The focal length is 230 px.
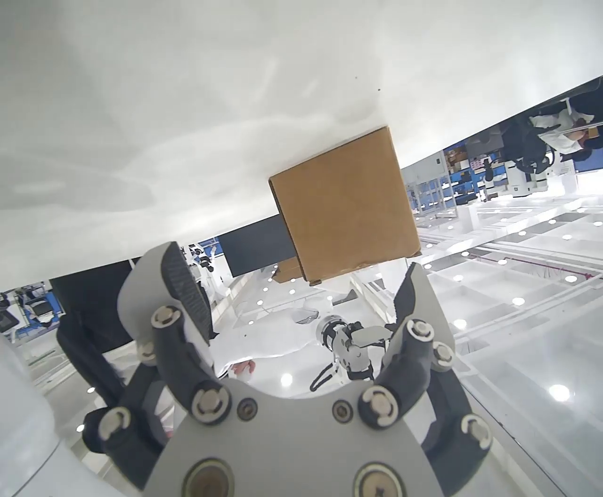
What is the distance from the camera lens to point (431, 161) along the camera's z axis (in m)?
5.463

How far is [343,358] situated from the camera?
0.401m

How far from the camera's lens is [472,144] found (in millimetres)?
3690

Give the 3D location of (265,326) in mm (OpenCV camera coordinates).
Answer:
(-67, 177, 531)

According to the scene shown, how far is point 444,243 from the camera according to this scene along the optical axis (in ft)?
28.006

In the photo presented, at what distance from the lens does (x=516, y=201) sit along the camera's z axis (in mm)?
7062

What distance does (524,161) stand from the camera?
2.637 metres

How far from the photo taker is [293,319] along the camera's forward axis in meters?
0.537

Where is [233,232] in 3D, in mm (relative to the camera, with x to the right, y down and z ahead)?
(-318, -99, 1179)

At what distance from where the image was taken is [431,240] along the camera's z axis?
8.562 m

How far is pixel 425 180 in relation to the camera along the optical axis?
557.2cm
